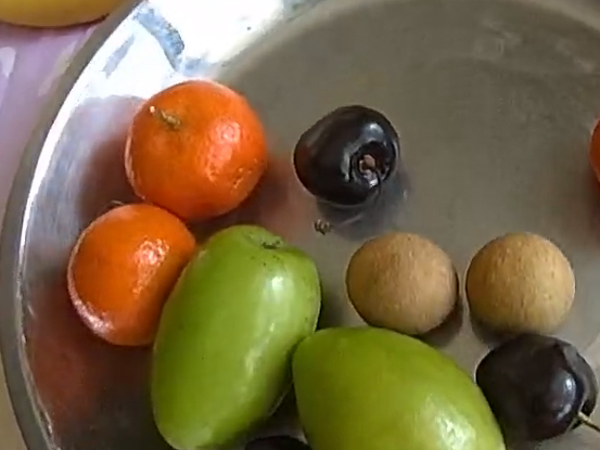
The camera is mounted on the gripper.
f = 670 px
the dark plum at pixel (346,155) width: 0.028m
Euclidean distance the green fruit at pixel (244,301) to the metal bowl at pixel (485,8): 0.128m
